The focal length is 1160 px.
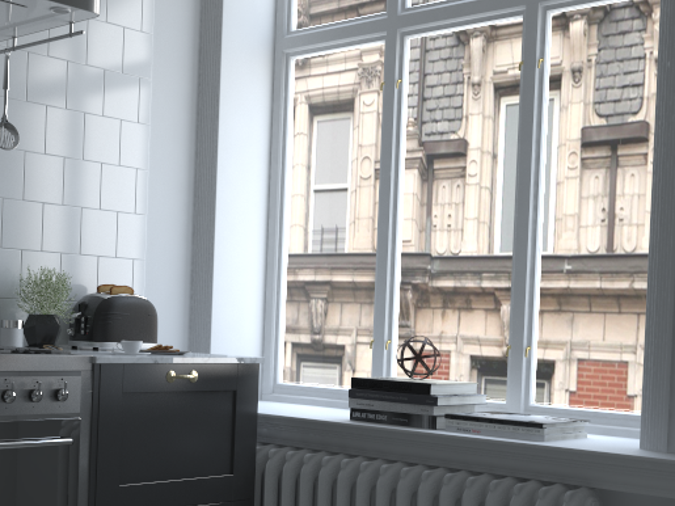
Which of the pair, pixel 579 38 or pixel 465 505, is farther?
pixel 579 38

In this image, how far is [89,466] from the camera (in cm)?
331

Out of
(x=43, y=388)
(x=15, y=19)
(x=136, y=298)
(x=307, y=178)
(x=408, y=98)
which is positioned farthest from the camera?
(x=307, y=178)

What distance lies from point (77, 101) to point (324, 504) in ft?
5.37

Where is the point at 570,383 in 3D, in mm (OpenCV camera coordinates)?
(752, 426, 3855)

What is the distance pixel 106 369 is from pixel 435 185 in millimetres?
1474

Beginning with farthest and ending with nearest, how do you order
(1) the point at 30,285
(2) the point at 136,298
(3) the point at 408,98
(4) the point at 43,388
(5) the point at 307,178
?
1. (5) the point at 307,178
2. (3) the point at 408,98
3. (2) the point at 136,298
4. (1) the point at 30,285
5. (4) the point at 43,388

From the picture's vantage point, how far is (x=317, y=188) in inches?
181

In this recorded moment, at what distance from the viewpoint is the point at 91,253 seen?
4.10 meters

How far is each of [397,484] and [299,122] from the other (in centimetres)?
171

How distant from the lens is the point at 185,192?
4464 millimetres

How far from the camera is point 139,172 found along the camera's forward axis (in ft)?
14.0

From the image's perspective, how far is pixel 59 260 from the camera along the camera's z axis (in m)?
3.99

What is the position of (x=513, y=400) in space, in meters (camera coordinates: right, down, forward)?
(0.58, 0.49, 3.94)

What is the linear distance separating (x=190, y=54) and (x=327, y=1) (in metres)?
0.57

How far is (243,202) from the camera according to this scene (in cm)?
458

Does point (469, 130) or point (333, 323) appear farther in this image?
point (333, 323)

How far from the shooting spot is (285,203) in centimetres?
468

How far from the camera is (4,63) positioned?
373 centimetres

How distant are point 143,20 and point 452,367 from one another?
1.69 meters

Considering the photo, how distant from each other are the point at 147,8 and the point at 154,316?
45.8 inches

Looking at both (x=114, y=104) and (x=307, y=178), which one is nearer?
(x=114, y=104)

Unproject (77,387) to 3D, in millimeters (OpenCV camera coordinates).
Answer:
(-747, 385, 3285)
